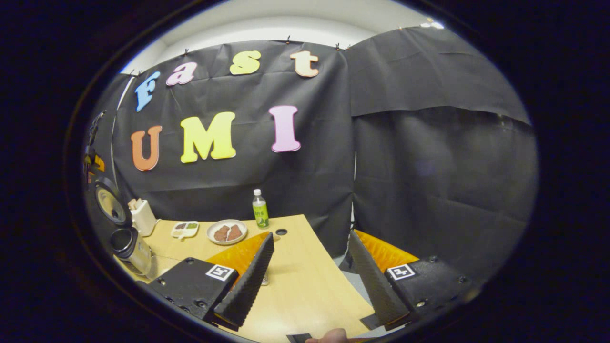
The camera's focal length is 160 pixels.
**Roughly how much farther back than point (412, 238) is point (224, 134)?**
Along the optical axis, point (224, 134) lies beyond point (412, 238) by 184 millimeters.

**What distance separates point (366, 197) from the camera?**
The camera is separated from point (366, 197) by 937 millimeters.

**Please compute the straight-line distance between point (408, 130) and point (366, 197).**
A string stretched from point (408, 130) to point (366, 197) would measure 549 millimeters.

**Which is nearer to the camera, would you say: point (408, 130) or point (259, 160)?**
Comparing how far point (408, 130) and point (259, 160) are from the camera, the nearer is point (408, 130).

